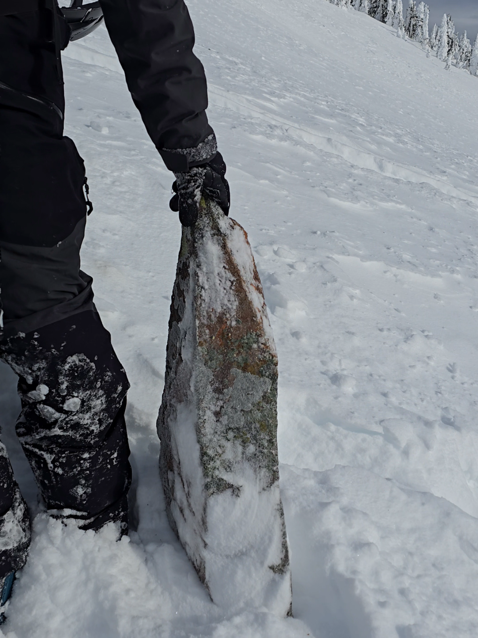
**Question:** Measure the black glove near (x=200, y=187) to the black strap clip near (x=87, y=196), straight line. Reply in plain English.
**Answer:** The estimated distance from the black strap clip near (x=87, y=196) to the black glove near (x=200, y=187) is 0.22 m.

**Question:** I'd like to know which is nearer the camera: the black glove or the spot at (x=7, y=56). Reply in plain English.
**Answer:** Depth-wise, of the black glove and the spot at (x=7, y=56), the nearer is the spot at (x=7, y=56).

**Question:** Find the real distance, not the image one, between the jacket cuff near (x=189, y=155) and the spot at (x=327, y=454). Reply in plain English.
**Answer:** distance from the jacket cuff near (x=189, y=155) to the spot at (x=327, y=454) is roughly 0.86 m

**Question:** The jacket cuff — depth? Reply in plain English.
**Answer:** From the lens, the jacket cuff is about 1.29 m away.

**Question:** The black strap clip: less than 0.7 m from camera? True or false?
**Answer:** false

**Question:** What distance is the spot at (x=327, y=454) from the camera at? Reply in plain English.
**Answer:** In this image, the depth of the spot at (x=327, y=454) is roughly 1.80 m.

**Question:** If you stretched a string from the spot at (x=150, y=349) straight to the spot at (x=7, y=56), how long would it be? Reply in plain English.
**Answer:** The distance separating the spot at (x=150, y=349) and the spot at (x=7, y=56) is roughly 0.89 m.

